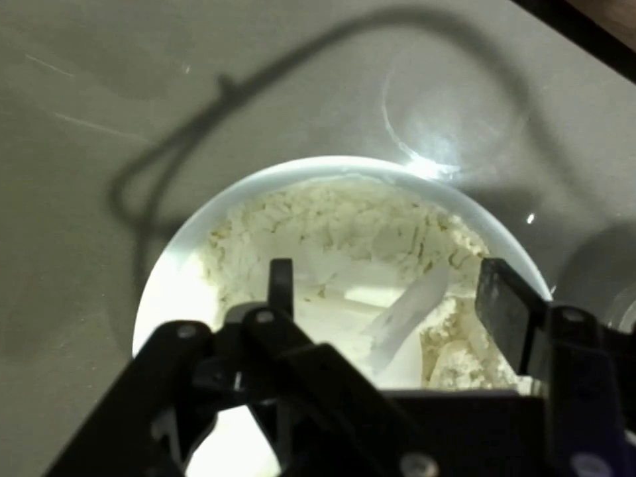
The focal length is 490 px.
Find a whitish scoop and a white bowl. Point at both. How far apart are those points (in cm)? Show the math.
Whitish scoop: at (409, 317), depth ~ 18.7 cm
White bowl: at (184, 285), depth ~ 19.0 cm
Gap in the image plane ~ 8.8 cm
Depth gap = 19.0 - 18.7 = 0.3 cm
Distance = sqrt(gap in the image plane**2 + depth gap**2) = sqrt(8.8**2 + 0.3**2) = 8.8 cm
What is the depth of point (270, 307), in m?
0.12
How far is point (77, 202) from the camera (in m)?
0.27
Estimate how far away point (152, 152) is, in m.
0.27
